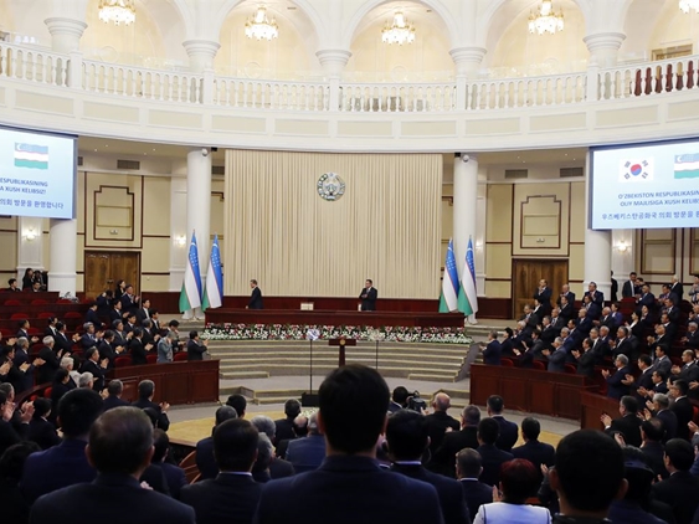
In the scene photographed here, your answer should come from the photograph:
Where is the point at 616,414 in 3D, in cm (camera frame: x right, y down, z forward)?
(344, 196, 989)

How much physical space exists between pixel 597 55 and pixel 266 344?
1004 cm

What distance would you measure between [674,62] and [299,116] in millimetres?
8330

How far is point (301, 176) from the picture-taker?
62.5 ft

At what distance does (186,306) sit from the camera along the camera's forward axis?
17545mm

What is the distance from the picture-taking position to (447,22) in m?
19.3

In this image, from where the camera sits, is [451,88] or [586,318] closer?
[586,318]

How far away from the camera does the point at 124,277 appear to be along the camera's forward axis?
20.4 m

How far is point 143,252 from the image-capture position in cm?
2068

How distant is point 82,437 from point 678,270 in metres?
17.6

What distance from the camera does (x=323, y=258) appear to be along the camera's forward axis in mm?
19052

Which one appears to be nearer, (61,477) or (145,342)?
(61,477)

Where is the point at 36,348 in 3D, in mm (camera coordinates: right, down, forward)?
(-4913, 1355, 11809)

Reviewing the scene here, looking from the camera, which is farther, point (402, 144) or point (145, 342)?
point (402, 144)

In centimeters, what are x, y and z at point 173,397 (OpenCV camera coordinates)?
(-292, 225, 1253)

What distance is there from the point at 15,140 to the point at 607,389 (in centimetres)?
1187

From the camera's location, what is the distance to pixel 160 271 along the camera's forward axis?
68.3 feet

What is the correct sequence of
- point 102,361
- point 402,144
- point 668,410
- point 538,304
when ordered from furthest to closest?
point 402,144
point 538,304
point 102,361
point 668,410

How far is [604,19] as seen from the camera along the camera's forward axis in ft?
57.6

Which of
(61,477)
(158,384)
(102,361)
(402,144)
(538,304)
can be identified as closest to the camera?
(61,477)

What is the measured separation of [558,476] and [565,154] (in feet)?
57.9

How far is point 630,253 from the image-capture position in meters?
18.2

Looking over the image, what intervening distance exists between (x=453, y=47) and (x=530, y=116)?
121 inches
